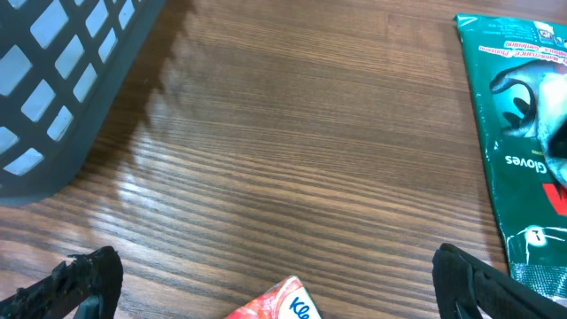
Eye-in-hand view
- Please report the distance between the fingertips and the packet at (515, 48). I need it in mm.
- 351 mm
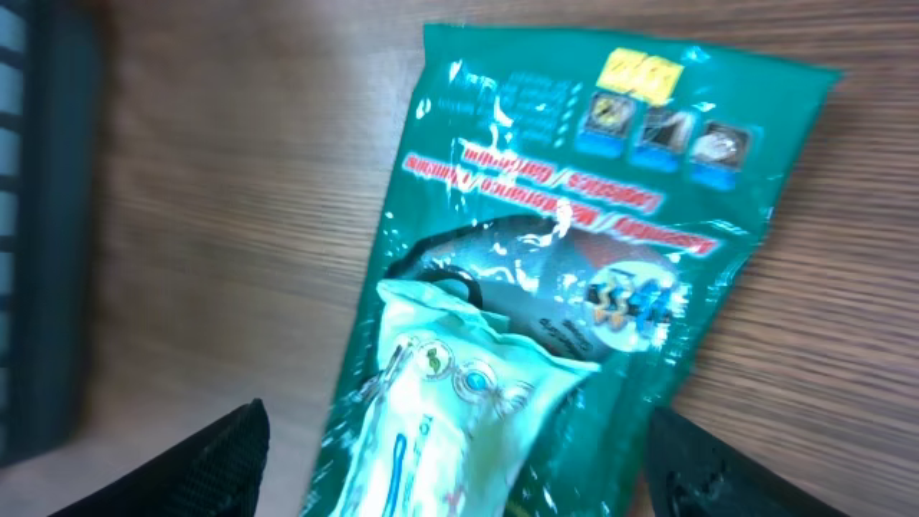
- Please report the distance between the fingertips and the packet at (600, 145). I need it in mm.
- 105 mm
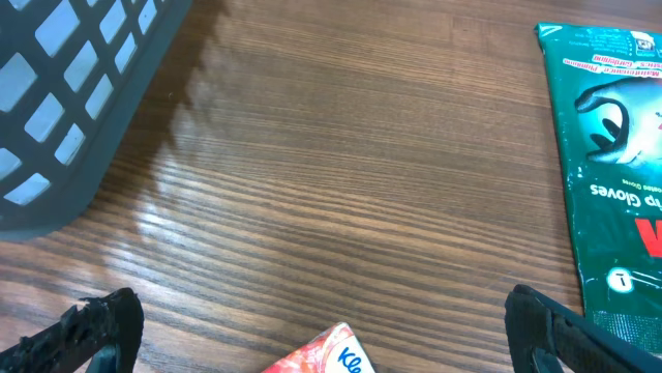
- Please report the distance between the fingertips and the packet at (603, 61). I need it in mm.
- 348 mm
